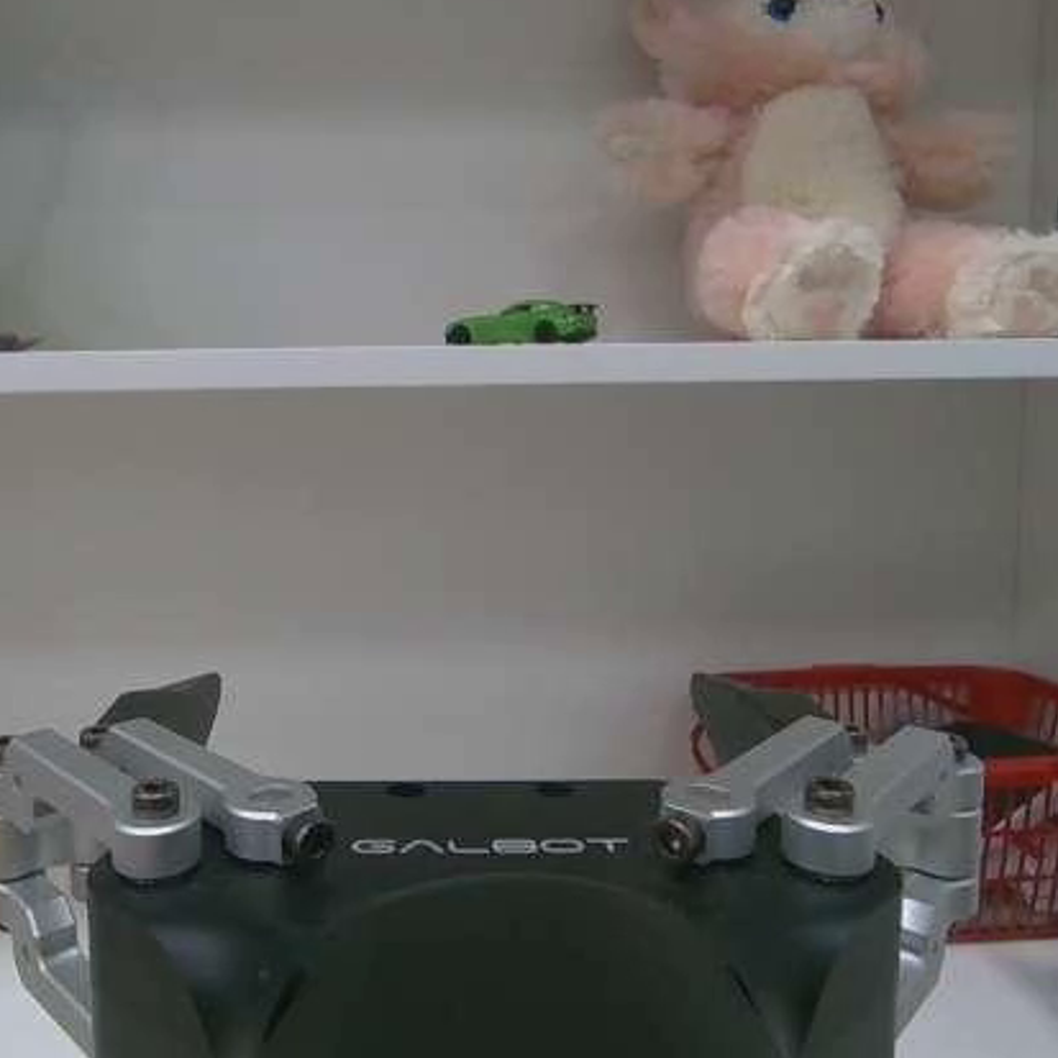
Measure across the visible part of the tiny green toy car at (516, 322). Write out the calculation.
True span: about 7.6 cm
Opposite edges: (451, 324), (594, 320)
Span in pixels = sqrt((594 - 451)^2 + (324 - 320)^2) = 143 px
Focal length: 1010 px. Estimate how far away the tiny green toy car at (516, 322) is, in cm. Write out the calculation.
Distance from the camera = focal length * true span / span in pixels = 1010 * 7.6 / 143 = 53.7 cm
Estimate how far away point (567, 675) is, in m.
0.721
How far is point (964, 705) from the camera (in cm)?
72.0
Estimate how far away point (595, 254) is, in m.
0.693
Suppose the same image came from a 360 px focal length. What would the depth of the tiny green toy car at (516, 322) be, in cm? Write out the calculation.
Distance from the camera = focal length * true span / span in pixels = 360 * 7.6 / 143 = 19.1 cm
